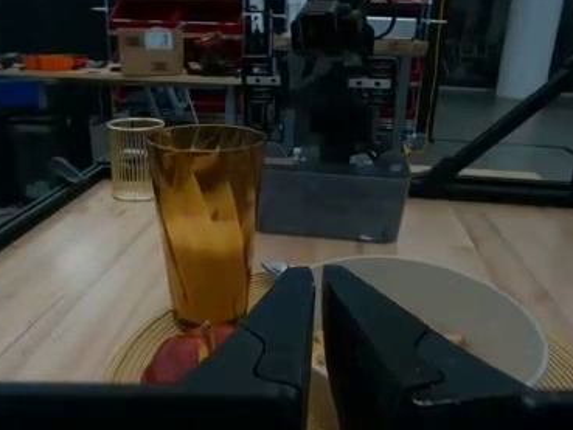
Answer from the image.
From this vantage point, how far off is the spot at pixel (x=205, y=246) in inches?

Estimated at 14.6 inches.

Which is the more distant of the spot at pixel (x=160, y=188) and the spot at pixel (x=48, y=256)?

The farther one is the spot at pixel (x=48, y=256).

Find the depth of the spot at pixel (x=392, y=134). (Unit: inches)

Around 24.3 inches.

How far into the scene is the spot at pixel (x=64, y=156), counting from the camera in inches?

The depth is 118.6 inches.

